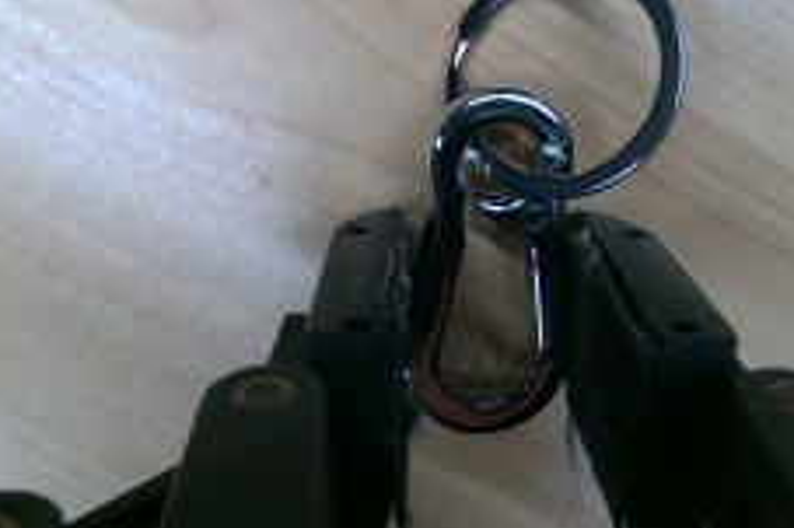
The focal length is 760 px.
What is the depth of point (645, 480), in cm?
7.7
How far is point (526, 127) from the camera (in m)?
0.089
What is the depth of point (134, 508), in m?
0.068
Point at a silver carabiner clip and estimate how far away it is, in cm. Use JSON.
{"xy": [494, 407], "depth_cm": 9.5}
